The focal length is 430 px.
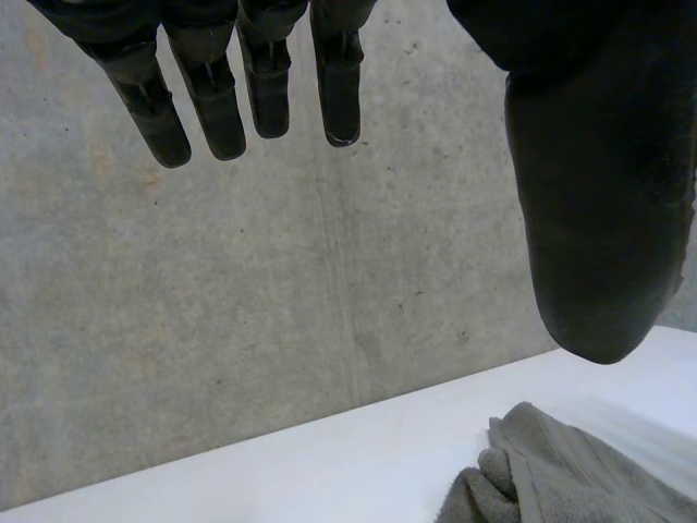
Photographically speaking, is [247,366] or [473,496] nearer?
[473,496]

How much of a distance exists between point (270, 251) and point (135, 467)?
368 mm

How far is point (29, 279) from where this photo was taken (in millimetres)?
553

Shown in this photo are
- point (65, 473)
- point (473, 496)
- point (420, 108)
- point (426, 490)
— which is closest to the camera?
point (473, 496)

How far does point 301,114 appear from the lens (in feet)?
2.115

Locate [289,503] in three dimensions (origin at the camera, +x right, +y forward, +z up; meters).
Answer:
(-0.073, 0.512, -0.288)

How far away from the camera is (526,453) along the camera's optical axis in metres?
0.455

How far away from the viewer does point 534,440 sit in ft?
1.583

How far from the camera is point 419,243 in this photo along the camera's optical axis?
723 mm

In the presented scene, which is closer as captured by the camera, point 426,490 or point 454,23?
point 426,490

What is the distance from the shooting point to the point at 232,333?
2.096ft

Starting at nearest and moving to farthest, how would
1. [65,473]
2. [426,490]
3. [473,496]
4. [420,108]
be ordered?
[473,496]
[426,490]
[65,473]
[420,108]

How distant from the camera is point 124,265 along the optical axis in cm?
58.6

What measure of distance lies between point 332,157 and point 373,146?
7.0cm

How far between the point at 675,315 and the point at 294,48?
953 mm

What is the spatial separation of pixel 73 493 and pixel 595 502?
637 millimetres

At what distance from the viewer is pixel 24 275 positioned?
21.67 inches

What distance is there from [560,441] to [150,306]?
0.548 meters

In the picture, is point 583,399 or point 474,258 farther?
point 474,258

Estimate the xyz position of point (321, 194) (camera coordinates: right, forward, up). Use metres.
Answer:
(-0.043, 0.665, 0.110)

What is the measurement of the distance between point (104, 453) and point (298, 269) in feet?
1.241

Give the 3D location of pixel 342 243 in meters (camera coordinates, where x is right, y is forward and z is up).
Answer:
(-0.011, 0.681, 0.034)

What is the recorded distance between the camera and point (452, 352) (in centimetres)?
76.0
